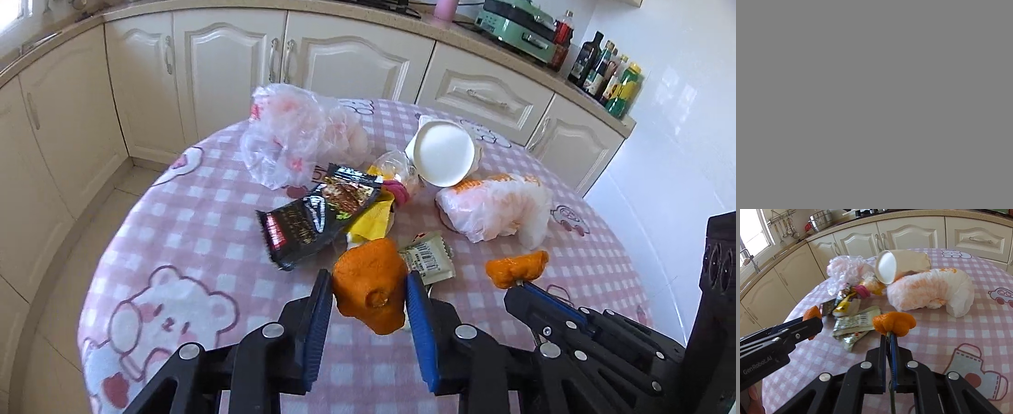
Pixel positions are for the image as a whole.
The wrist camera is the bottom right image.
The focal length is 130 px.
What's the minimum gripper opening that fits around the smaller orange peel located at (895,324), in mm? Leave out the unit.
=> 19
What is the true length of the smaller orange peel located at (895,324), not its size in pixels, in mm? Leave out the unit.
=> 40
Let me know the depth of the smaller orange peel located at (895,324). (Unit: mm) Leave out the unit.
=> 114
